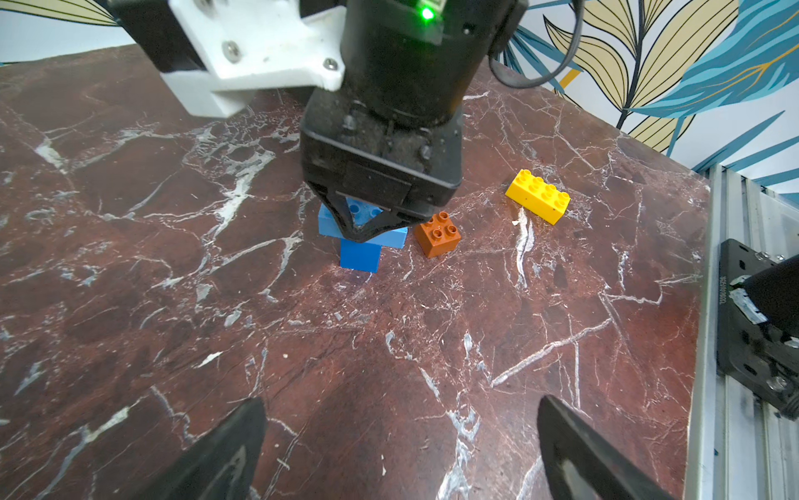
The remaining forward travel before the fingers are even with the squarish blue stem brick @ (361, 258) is 138 mm.
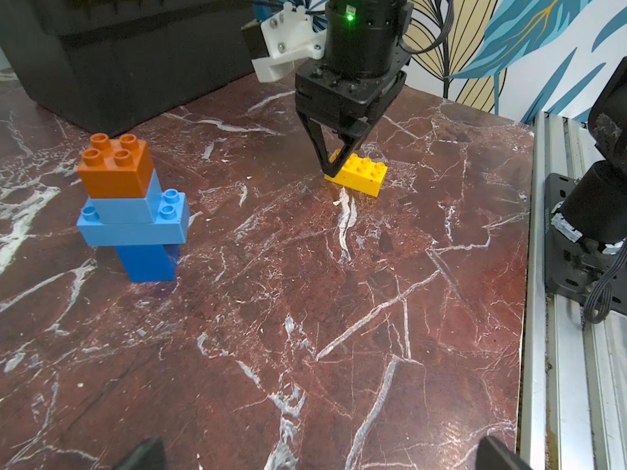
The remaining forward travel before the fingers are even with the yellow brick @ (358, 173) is 291 mm.
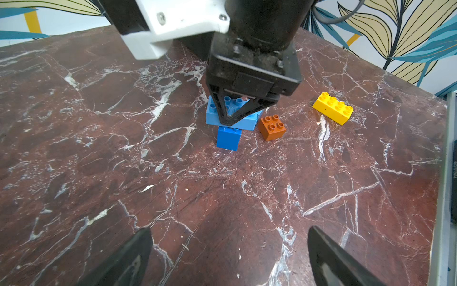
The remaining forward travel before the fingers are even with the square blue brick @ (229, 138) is 139 mm.
